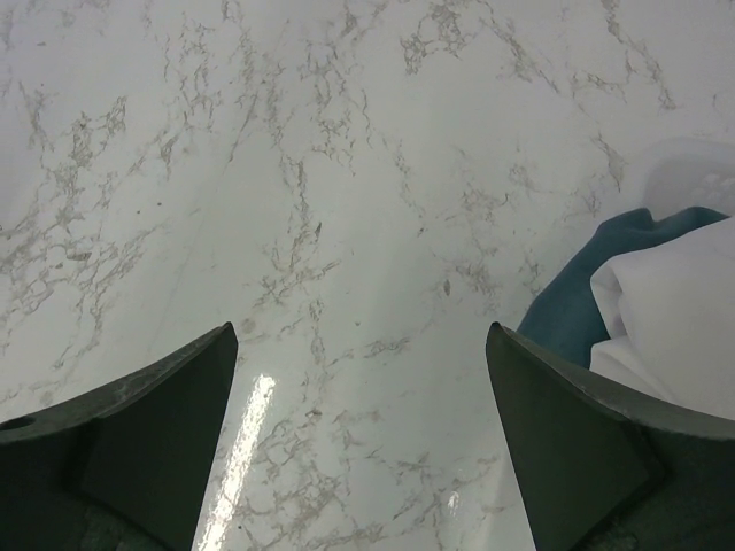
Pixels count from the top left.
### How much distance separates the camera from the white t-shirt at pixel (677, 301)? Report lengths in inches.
Approx. 7.1 inches.

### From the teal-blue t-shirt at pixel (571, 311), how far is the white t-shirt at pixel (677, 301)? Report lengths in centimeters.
Approx. 6.5 centimeters.

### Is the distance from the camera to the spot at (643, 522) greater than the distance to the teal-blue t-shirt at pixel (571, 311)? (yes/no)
No.

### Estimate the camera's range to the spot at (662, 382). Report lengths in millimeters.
Approx. 195 millimeters.

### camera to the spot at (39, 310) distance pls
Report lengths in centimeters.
Approx. 42.5 centimeters.

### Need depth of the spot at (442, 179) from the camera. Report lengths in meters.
Approx. 0.408 meters.

